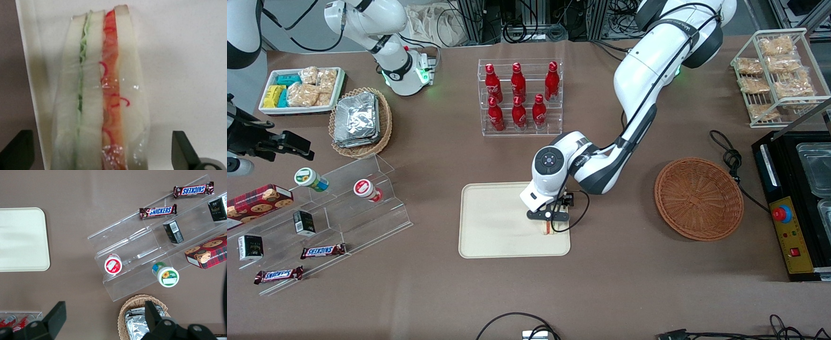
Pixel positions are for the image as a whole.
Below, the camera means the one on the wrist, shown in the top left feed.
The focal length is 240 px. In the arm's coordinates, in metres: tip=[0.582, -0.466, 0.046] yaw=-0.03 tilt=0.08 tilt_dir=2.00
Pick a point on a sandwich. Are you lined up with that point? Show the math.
Sandwich: pixel (99, 111)
Going straight down, the gripper lands at: (104, 133)
Gap right in the image ≈ 0.000 m
Gap up in the image ≈ 0.026 m
Image right, in the arm's axes = (cos(yaw), sin(yaw)) = (cos(-0.03), sin(-0.03)) = (1.000, -0.030)
Image up, in the arm's axes = (-sin(yaw), cos(yaw)) = (0.030, 1.000)
Move = gap right × image right + gap up × image up = 0.000 × (1.000, -0.030) + 0.026 × (0.030, 1.000) = (0.001, 0.026) m
New position = tip + move = (0.582, -0.466) + (0.001, 0.026) = (0.583, -0.440) m
Length of the move = √(0.001² + 0.026²) = 0.026 m
Lined up (within 0.02 m)? 0.026 ≥ 0.02, so no
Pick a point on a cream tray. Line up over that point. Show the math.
Cream tray: pixel (217, 1)
Going straight down, the gripper lands at: (104, 133)
Gap right in the image ≈ 0.090 m
Gap up in the image ≈ 0.095 m
Image right, in the arm's axes = (cos(yaw), sin(yaw)) = (cos(-0.03), sin(-0.03)) = (1.000, -0.030)
Image up, in the arm's axes = (-sin(yaw), cos(yaw)) = (0.030, 1.000)
Move = gap right × image right + gap up × image up = 0.090 × (1.000, -0.030) + 0.095 × (0.030, 1.000) = (0.093, 0.092) m
New position = tip + move = (0.582, -0.466) + (0.093, 0.092) = (0.675, -0.374) m
Length of the move = √(0.093² + 0.092²) = 0.131 m
Lined up to begin with (within 0.02 m)? 0.131 ≥ 0.02, so no
